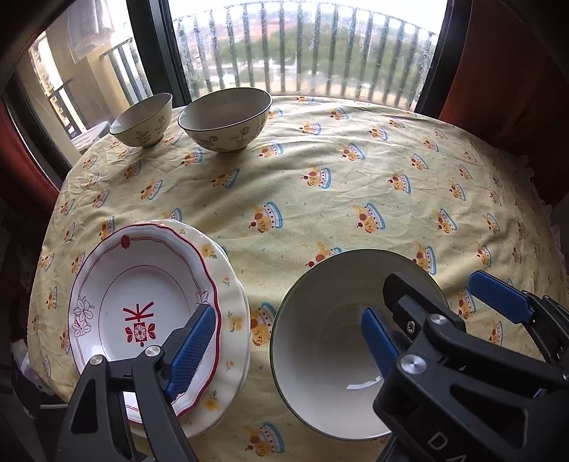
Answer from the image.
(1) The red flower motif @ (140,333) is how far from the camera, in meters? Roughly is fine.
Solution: 0.16 meters
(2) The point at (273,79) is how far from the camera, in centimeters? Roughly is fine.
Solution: 157 centimeters
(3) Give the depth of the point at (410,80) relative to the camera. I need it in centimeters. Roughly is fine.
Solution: 139 centimeters
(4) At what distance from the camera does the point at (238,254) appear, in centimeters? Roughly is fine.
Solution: 22 centimeters
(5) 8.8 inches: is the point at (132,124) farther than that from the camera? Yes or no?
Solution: yes
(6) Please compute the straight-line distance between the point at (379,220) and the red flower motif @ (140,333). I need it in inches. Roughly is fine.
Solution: 11 inches
